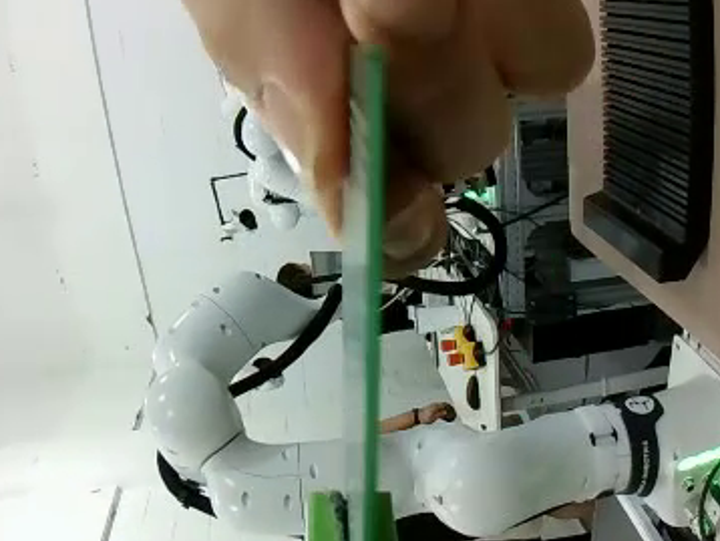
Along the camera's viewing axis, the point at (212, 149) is 484 cm out.
